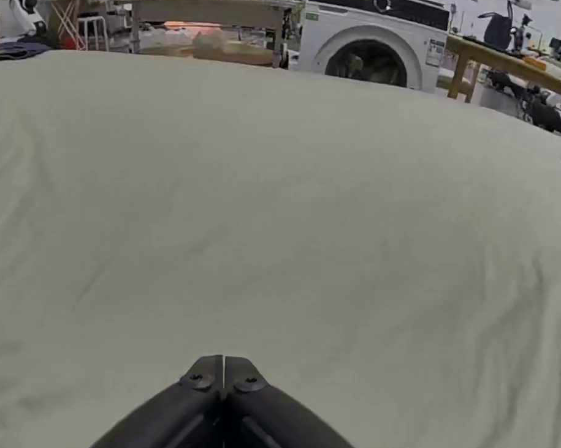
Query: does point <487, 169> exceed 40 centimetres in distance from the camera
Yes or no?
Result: yes
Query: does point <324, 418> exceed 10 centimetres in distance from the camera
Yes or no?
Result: yes
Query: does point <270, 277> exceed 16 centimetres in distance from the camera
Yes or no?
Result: yes
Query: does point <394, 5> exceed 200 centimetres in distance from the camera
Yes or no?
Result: no
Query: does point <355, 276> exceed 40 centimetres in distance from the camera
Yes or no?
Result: no
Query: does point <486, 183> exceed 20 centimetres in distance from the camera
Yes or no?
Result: yes
